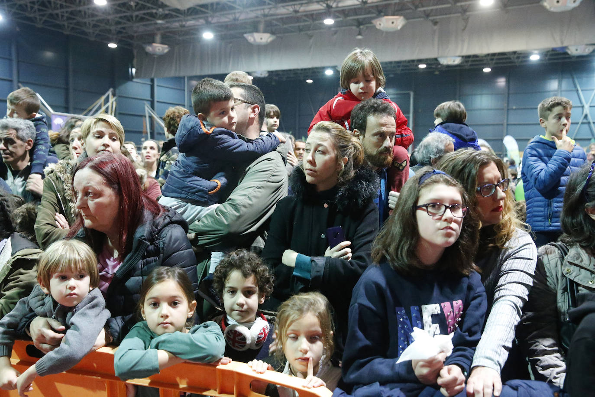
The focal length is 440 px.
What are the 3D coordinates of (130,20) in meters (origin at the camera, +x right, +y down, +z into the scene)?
(-6.13, -6.53, 15.98)

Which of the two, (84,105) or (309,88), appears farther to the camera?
(309,88)

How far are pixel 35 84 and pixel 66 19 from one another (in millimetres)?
2571

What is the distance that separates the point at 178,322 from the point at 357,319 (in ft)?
2.30

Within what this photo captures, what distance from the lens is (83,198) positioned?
1.79 meters

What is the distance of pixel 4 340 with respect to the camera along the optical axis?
175cm

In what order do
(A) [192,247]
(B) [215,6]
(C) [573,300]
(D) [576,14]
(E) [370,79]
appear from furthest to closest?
(B) [215,6] > (D) [576,14] > (E) [370,79] > (A) [192,247] > (C) [573,300]

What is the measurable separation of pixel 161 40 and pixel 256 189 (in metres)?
16.9

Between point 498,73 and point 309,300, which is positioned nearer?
point 309,300

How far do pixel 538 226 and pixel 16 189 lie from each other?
4.08 meters

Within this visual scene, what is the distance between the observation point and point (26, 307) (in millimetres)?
1818

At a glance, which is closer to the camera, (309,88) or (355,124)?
(355,124)

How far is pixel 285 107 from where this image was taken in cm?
2242

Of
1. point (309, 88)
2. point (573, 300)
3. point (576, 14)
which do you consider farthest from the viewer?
point (309, 88)

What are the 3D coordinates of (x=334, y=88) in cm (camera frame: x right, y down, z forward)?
(182, -534, 2122)

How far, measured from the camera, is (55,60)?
1563 centimetres

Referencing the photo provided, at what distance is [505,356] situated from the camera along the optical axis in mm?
1446

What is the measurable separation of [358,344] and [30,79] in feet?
55.0

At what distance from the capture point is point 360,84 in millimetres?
2600

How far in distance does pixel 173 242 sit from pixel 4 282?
2.85 feet

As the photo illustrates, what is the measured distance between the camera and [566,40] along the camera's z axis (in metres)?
9.96

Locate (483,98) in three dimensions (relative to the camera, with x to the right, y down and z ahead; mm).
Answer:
(7965, -4283, 18641)

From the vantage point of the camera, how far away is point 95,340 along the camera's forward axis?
1.65 meters
